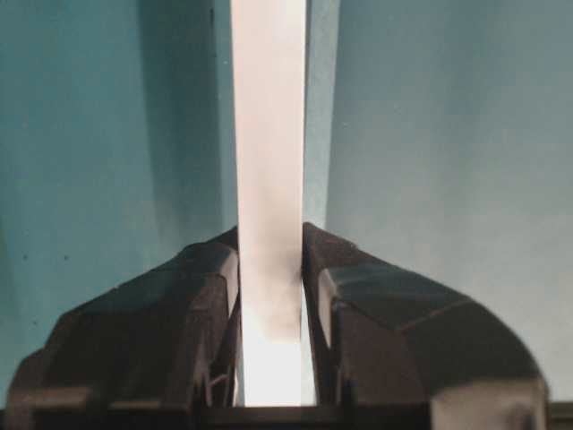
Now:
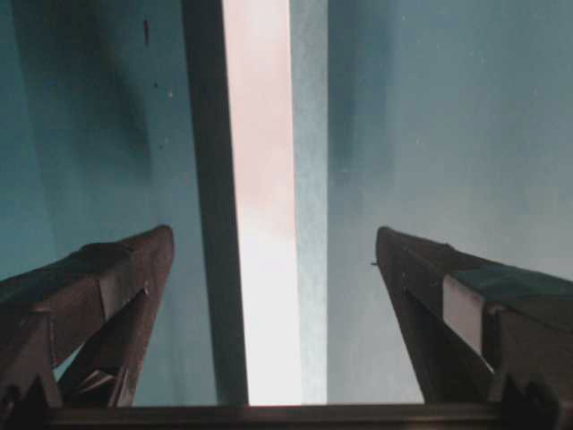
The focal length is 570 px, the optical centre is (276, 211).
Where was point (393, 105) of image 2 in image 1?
[383, 67]
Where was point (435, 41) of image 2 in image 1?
[415, 24]
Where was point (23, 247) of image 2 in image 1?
[112, 154]
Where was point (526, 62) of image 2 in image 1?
[478, 42]
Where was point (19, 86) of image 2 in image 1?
[118, 37]
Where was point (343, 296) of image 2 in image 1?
[338, 201]
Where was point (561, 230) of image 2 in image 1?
[494, 163]
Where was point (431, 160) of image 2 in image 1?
[406, 108]
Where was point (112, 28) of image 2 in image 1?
[188, 0]
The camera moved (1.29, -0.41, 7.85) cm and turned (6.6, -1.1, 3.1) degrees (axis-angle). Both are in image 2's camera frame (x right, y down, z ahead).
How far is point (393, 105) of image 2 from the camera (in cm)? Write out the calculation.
Match in image 1: (383, 67)
Lens distortion: small
Without the rotation = (383, 67) rotated by (-6.6, 1.1, -3.1) degrees = (386, 129)
Disparity in y = 129 - 105 = 24 px
Pixels from centre = 129 - 211 = -82 px
Depth = (focal length * move down - pixels from centre * move ahead) / disparity = (570 * (-0.41) - (-82) * 7.85) / 24 = (-233.7 - (-643.7)) / 24 = 410 / 24 = 17.1 cm
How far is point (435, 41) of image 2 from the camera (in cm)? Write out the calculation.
Match in image 1: (415, 24)
Lens distortion: small
Without the rotation = (415, 24) rotated by (-6.6, 1.1, -3.1) degrees = (414, 86)
Disparity in y = 86 - 41 = 45 px
Pixels from centre = 86 - 211 = -125 px
Depth = (focal length * move down - pixels from centre * move ahead) / disparity = (570 * (-0.41) - (-125) * 7.85) / 45 = (-233.7 - (-981.25)) / 45 = 747.55 / 45 = 16.6 cm
